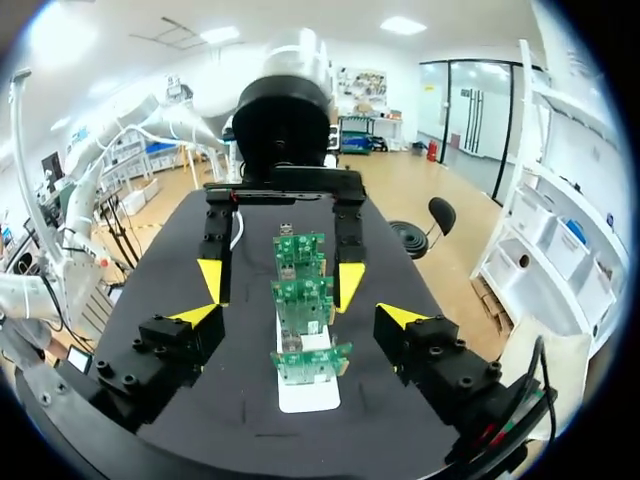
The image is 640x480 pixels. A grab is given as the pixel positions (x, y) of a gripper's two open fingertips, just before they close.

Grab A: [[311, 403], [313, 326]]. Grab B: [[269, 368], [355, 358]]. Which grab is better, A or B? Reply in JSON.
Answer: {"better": "B", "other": "blocked"}

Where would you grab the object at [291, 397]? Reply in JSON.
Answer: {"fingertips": [[269, 358], [356, 364]]}

